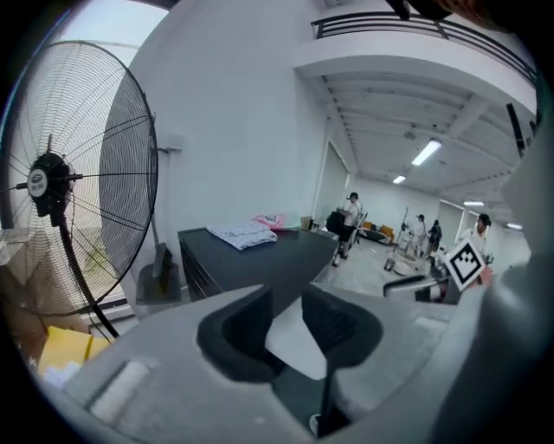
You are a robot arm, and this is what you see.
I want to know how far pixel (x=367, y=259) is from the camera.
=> 121.0 inches
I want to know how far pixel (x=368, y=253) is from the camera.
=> 136.9 inches
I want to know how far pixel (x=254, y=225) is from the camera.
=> 23.2 inches
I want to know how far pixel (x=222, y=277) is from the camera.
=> 11.2 inches
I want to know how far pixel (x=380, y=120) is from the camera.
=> 63.2 inches
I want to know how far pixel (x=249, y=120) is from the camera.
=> 32.6 inches
